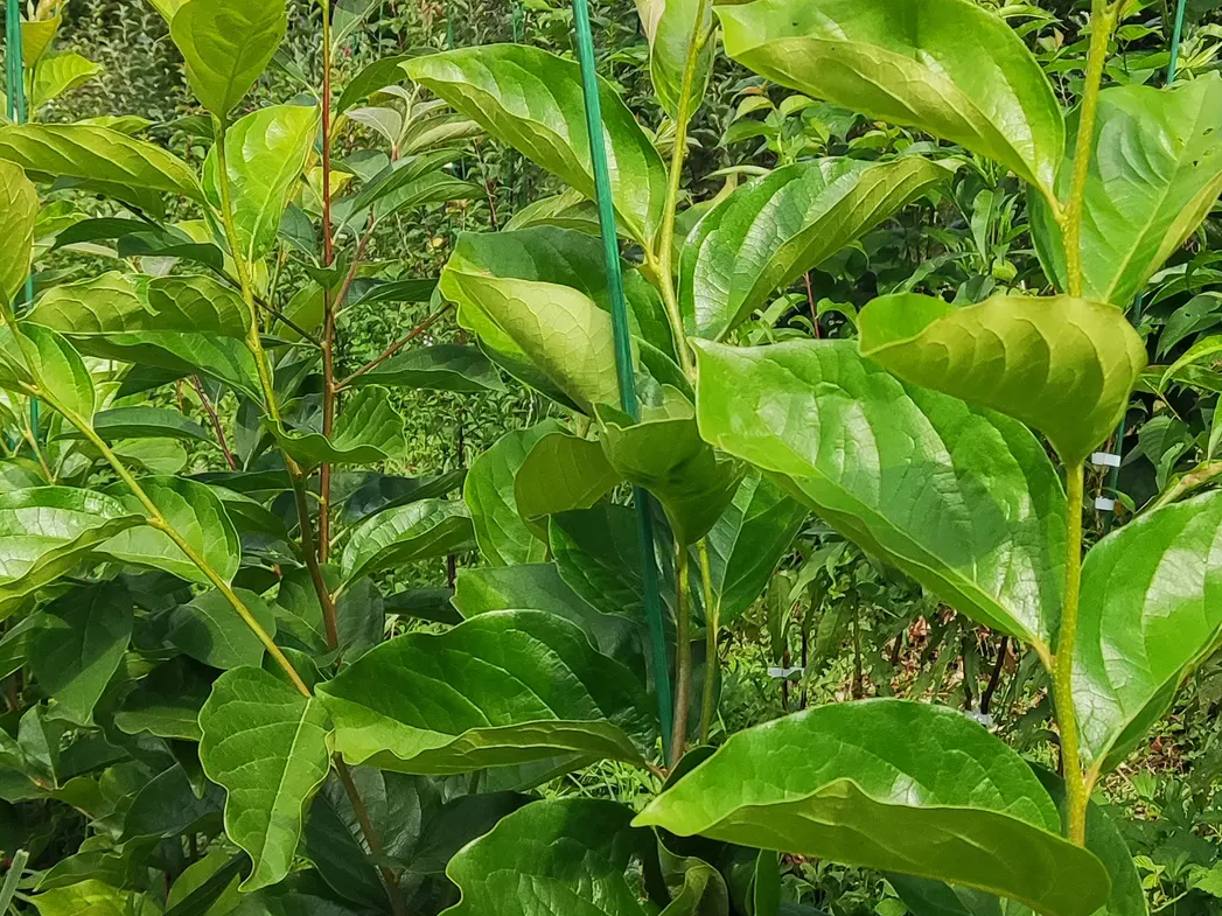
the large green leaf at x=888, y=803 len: 0.165 m
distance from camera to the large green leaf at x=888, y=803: 0.648 m
